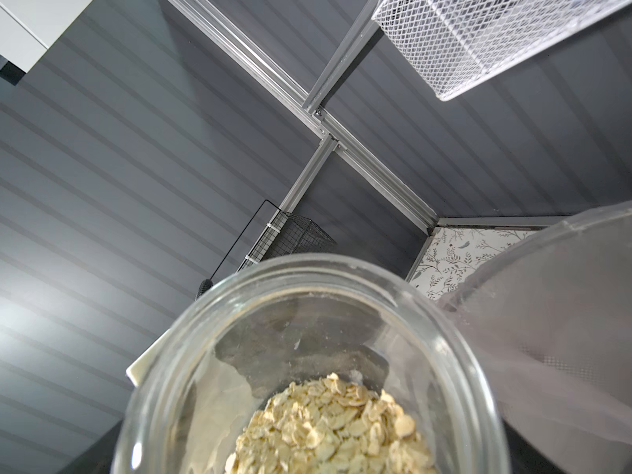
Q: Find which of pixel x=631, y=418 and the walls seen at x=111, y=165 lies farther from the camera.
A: the walls seen at x=111, y=165
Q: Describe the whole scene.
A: A clear, round container holding pale, oat-like flakes is close to the camera at the bottom of the view. Behind it are dark grey ribbed walls with metal framing, a white mesh basket at the top and a black wire basket further back. A translucent whitish object fills the lower right, next to a panel with a leafy pattern.
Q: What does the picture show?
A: It shows a tilted view of a clear container with pale flakes inside, set against grey ribbed walls with wire and mesh baskets nearby.
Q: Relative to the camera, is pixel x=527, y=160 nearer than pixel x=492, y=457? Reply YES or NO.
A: NO
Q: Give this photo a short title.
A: Clear container of pale flakes
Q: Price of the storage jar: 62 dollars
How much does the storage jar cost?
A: 62 dollars
